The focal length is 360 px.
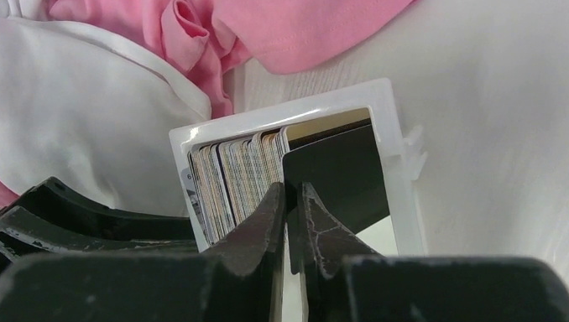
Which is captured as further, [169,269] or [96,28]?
[96,28]

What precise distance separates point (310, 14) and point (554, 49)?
0.13 metres

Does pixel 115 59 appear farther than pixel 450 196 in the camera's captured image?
Yes

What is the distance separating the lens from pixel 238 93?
26.4 centimetres

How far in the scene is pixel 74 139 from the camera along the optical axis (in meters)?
0.25

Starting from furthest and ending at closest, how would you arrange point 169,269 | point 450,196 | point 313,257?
1. point 450,196
2. point 313,257
3. point 169,269

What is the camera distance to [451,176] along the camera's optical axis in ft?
0.70

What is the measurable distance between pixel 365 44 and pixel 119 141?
0.577 ft

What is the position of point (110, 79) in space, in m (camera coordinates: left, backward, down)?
(0.117, -0.244, -0.055)

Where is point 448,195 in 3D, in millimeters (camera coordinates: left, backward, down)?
(-99, -216, 21)

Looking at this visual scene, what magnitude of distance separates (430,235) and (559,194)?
0.07 metres

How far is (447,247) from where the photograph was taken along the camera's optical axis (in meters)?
0.22

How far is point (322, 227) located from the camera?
0.313 feet

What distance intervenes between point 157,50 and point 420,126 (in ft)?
0.58

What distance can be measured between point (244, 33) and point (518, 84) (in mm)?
154

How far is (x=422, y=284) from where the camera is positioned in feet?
0.10

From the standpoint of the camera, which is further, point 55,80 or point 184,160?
point 55,80

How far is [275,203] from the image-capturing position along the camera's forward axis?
0.12m

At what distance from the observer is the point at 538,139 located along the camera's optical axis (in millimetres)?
190

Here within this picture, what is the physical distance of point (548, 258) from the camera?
19.9 cm

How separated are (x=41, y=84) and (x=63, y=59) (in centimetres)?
2.2

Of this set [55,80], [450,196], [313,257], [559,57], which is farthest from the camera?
[55,80]

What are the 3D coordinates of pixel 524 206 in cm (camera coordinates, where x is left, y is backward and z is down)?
(-13.5, -19.9, 2.6)
